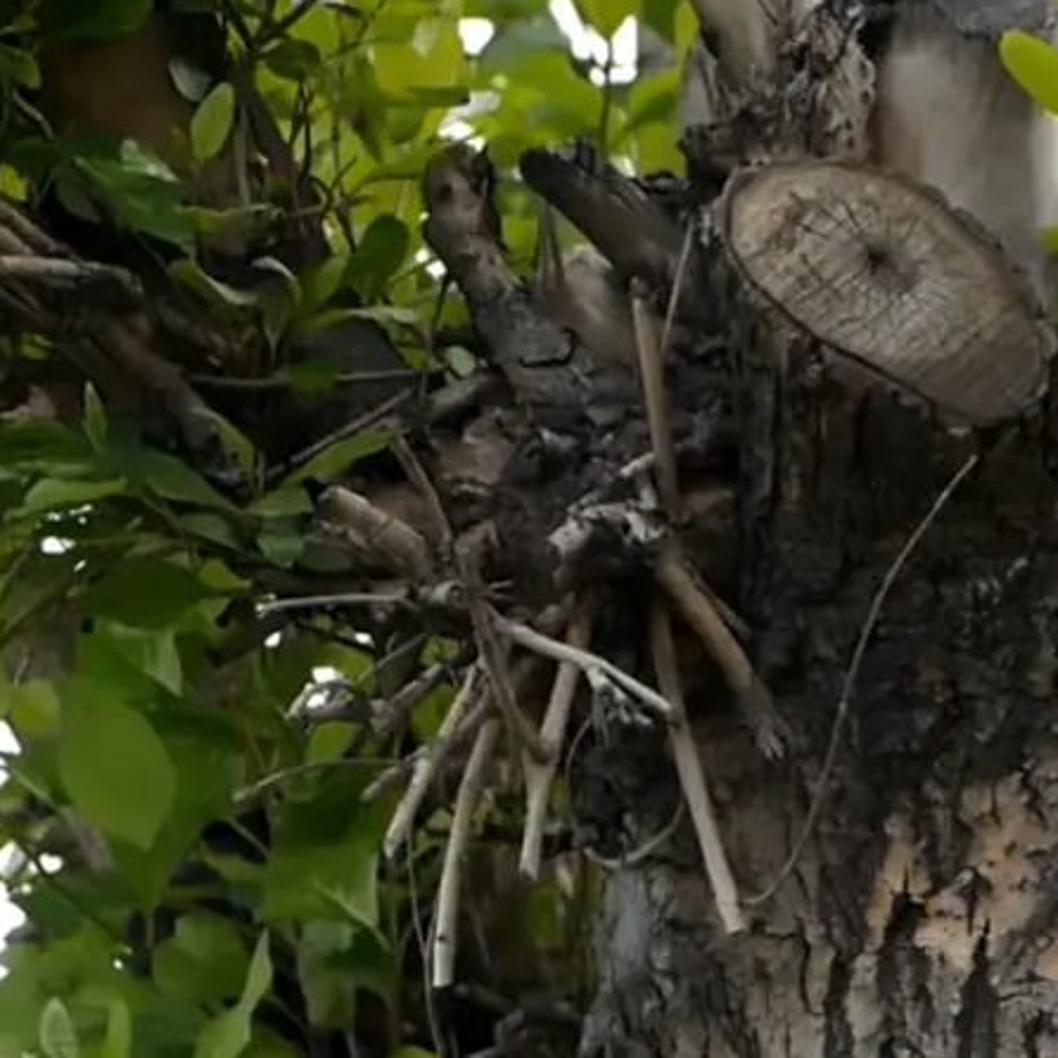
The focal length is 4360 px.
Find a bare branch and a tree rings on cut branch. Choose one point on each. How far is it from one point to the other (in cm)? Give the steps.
Bare branch: at (494, 278), depth ≈ 134.6 cm
Tree rings on cut branch: at (893, 285), depth ≈ 122.9 cm
Gap in the image plane ≈ 12.2 cm
Depth gap = 134.6 - 122.9 = 11.7 cm
Straight-line distance = sqrt(gap in the image plane^2 + depth gap^2) = sqrt(12.2^2 + 11.7^2) = 16.9 cm
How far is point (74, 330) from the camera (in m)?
1.326
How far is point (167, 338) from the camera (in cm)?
134.1
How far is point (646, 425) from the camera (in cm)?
130.0
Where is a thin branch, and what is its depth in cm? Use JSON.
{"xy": [696, 786], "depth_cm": 123.2}
